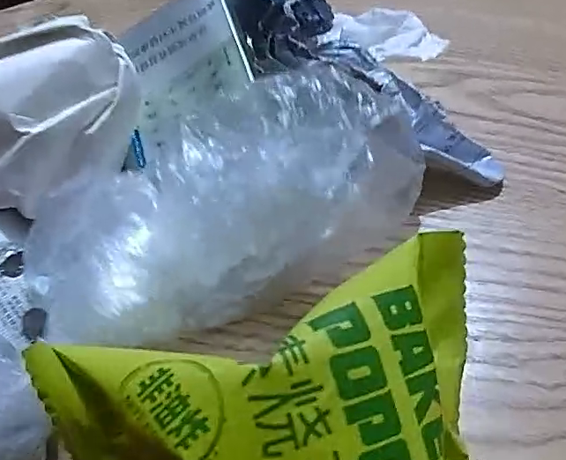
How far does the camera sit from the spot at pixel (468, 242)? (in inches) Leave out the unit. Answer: 6.6
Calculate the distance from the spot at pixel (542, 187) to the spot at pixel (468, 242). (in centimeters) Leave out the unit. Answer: 4.4
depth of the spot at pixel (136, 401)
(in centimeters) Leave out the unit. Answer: 8.6
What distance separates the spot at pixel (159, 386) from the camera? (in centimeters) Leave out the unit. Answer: 8.7
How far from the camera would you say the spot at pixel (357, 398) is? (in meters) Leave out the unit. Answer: 0.089
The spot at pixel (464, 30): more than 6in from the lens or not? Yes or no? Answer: Yes
